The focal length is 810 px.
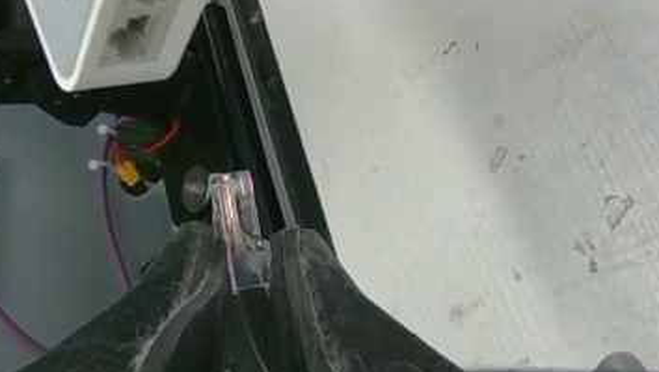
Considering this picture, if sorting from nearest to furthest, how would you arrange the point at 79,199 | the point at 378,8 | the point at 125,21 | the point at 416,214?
the point at 125,21
the point at 416,214
the point at 378,8
the point at 79,199

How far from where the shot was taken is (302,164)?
460 mm

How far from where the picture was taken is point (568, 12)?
1.152 ft

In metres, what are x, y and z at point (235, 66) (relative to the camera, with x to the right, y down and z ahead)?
(-0.061, -0.077, 0.514)

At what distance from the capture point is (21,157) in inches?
28.64

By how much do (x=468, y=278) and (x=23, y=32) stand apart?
0.266 metres

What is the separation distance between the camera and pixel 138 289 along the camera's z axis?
0.106m

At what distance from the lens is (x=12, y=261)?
0.713 m

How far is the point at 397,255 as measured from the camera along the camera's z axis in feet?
1.323

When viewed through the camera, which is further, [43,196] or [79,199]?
[43,196]

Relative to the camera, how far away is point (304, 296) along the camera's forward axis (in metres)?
0.106

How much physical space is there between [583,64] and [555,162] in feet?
0.140

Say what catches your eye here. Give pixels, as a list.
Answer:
- clear plug (233,248)

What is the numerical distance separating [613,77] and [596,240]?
66 mm

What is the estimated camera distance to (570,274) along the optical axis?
1.110ft

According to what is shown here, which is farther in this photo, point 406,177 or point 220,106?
point 220,106

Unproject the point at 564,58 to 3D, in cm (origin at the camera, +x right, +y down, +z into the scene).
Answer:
(10.0, -5.5, 35.1)

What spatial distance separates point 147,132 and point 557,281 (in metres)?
0.299
